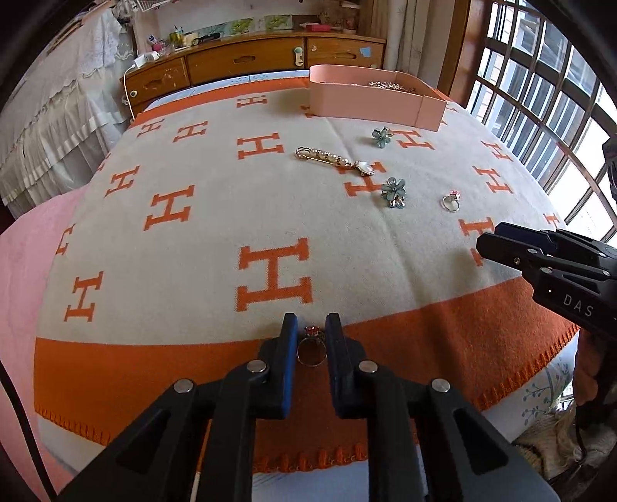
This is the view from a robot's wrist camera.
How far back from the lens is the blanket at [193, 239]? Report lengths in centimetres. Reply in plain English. I'd say 15.9 centimeters.
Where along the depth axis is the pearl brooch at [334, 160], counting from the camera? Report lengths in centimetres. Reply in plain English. Close to 19.9 centimeters.
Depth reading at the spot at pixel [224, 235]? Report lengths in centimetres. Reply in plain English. Depth: 16.0 centimeters.
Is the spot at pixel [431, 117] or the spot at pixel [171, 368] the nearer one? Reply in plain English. The spot at pixel [171, 368].
